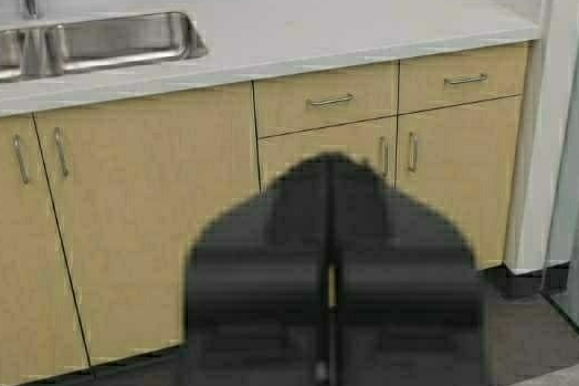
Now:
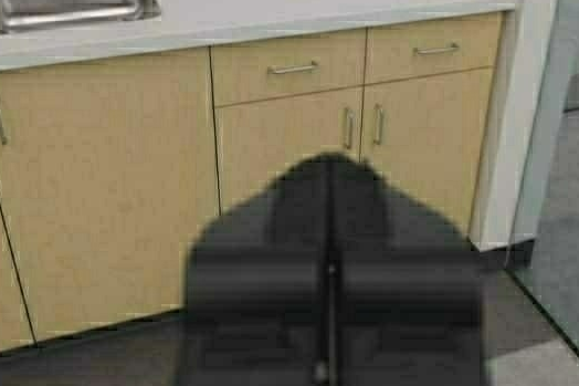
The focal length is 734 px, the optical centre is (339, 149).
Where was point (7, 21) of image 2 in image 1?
[64, 66]
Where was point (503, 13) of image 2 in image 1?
[529, 44]
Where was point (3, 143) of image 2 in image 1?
[65, 175]
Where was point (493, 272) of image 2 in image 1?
[529, 297]
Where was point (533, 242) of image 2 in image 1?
[568, 268]
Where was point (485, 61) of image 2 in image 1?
[513, 89]
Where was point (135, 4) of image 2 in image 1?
[181, 48]
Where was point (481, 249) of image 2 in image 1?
[516, 273]
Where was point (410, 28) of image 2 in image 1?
[440, 60]
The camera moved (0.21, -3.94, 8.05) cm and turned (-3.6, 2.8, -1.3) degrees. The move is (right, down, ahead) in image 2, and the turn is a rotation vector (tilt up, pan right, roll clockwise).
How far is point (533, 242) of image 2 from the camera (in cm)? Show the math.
Same point in image 1: (568, 268)
Lens distortion: small
With the camera's turn undone = (568, 268) rotated by (3.6, -2.8, 1.3) degrees = (525, 224)
Parallax in y = 224 - 242 = -18 px
Pixels from centre = 224 - 149 = 75 px
Depth = (focal length × move down - pixels from centre × move ahead) / parallax = (734 × (-3.94) - 75 × 8.05) / (-18) = (-2891.96 - 603.75) / (-18) = -3495.71 / (-18) = 194.2 cm
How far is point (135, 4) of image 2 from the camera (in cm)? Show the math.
Same point in image 1: (181, 48)
Lens distortion: small
With the camera's turn undone = (181, 48) rotated by (3.6, -2.8, 1.3) degrees = (144, -5)
Parallax in x = 144 - 135 = 9 px, too small to triangulate
Estimated depth ≈ 169.7 cm
